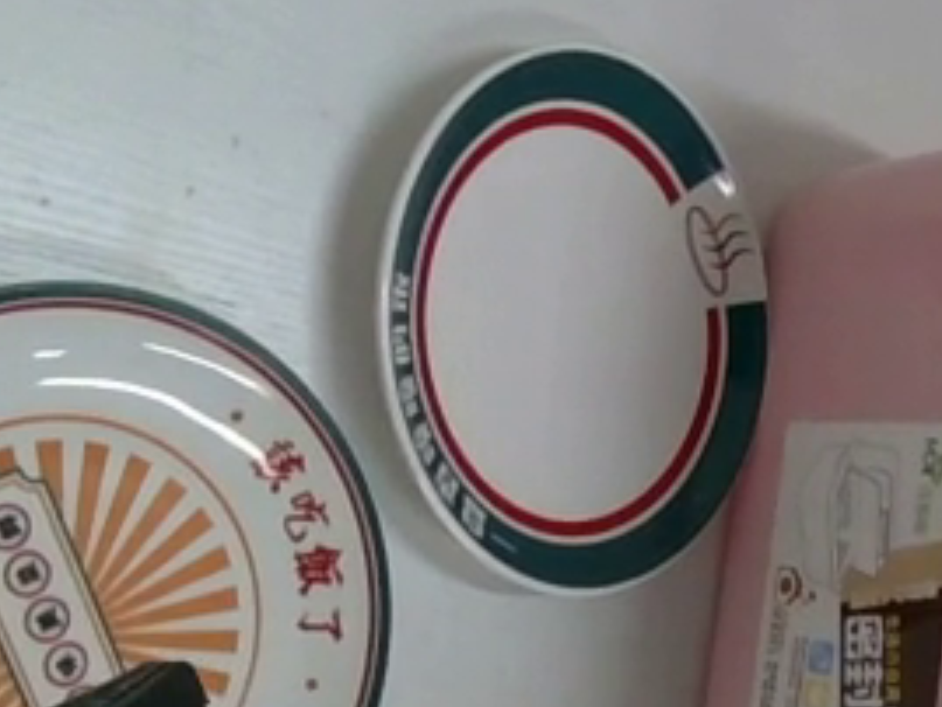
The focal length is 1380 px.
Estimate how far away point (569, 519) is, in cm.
46.7
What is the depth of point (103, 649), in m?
0.352
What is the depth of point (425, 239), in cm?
40.9
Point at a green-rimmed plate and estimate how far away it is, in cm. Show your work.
Position in the image: (562, 320)
Endpoints: (574, 47), (574, 589)
Span in the image = 589 − 47 = 542 px
Physical span ≈ 17.7 cm
Depth = focal length × physical span / span in the image = 1380 × 17.7 / 542 = 45.1 cm
